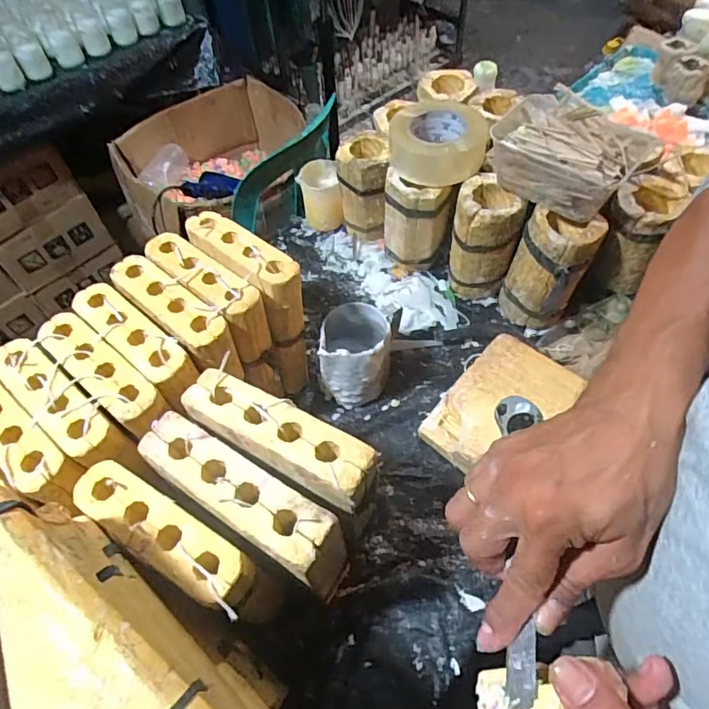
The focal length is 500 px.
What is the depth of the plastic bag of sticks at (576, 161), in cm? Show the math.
Opposite edges: (501, 118), (620, 185)
Physical span ~ 17.0 cm
Span in pixels = sqrt((620 - 501)**2 + (185 - 118)**2) = 137 px
Distance from the camera = focal length * physical span / span in pixels = 500 * 17.0 / 137 = 62.0 cm
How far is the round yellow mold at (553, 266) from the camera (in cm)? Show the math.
Opposite edges: (599, 214), (538, 328)
Physical span ~ 17.5 cm
Span in pixels = sqrt((599 - 538)**2 + (328 - 214)**2) = 129 px
Distance from the camera = focal length * physical span / span in pixels = 500 * 17.5 / 129 = 67.8 cm
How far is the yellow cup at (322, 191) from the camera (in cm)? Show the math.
Opposite edges: (314, 160), (327, 231)
Physical span ~ 12.1 cm
Span in pixels = sqrt((327 - 314)**2 + (231 - 160)**2) = 72 px
Distance from the camera = focal length * physical span / span in pixels = 500 * 12.1 / 72 = 84.0 cm
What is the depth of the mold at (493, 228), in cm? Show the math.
Opposite edges: (493, 173), (470, 300)
Physical span ~ 18.5 cm
Span in pixels = sqrt((493 - 470)**2 + (300 - 173)**2) = 129 px
Distance from the camera = focal length * physical span / span in pixels = 500 * 18.5 / 129 = 71.7 cm
